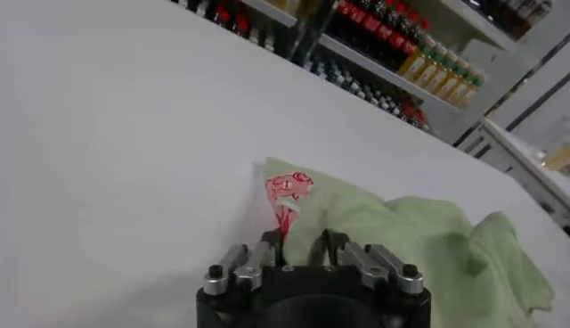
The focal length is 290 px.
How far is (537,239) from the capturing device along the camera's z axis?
1.806ft

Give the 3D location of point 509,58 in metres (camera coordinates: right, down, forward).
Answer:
(1.053, -0.516, 1.363)

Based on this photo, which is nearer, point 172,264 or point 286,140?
point 172,264

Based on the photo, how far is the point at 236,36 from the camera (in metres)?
0.48

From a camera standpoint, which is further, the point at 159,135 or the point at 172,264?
the point at 159,135

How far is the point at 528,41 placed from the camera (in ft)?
4.28

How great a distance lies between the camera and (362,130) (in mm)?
482

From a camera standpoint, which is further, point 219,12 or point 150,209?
point 219,12

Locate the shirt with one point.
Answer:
(401, 241)

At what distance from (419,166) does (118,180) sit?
1.501 feet

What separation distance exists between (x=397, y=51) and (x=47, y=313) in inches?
55.37

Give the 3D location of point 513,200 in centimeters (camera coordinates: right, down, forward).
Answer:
(51.1, 7.0, 65.2)

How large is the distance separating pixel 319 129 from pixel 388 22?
102.0 centimetres

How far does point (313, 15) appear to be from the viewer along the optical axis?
1.05 meters

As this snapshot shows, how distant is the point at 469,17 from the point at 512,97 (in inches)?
60.97

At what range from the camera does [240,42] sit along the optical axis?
1.565 ft

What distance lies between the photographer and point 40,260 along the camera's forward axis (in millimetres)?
149

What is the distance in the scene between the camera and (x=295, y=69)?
0.52 metres
